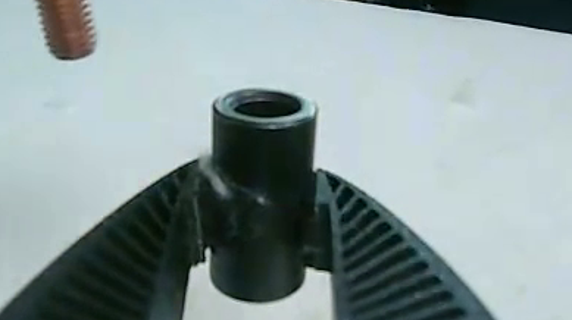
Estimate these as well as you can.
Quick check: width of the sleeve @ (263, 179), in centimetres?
2.3 cm
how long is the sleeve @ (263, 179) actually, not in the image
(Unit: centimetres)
4.3 cm
